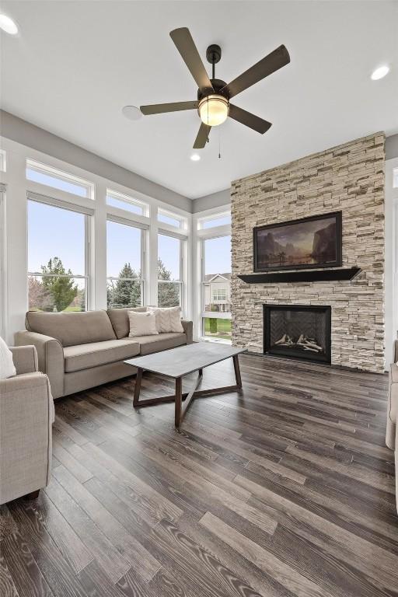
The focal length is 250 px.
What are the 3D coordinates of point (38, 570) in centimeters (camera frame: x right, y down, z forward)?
(-65, 111, 103)

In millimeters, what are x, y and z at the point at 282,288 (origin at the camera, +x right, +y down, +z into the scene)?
(1431, -166, 4348)

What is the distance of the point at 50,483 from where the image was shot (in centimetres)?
151

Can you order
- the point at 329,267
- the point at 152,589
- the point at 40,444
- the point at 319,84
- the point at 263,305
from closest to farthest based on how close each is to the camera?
the point at 152,589 < the point at 40,444 < the point at 319,84 < the point at 329,267 < the point at 263,305

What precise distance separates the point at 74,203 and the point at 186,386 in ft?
10.0

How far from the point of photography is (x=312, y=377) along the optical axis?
3373mm

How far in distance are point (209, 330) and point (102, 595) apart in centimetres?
501

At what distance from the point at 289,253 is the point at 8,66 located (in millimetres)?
4066

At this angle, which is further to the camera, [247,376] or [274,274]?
[274,274]

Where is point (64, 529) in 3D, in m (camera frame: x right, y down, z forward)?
(-0.64, 1.10, 1.21)

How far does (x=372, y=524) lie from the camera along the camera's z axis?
124 cm

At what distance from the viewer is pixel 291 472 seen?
1.60m

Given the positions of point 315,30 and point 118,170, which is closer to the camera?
point 315,30

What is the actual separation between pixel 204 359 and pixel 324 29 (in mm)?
3008

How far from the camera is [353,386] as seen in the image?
3.03 m

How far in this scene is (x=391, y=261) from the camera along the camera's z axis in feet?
11.4

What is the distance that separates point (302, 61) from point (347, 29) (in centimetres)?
36

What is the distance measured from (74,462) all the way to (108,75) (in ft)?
11.1

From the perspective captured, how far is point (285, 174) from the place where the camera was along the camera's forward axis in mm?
4273

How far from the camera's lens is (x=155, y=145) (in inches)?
145

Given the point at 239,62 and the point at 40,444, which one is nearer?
the point at 40,444

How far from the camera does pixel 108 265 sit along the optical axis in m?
4.30

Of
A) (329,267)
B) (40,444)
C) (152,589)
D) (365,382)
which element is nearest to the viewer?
(152,589)
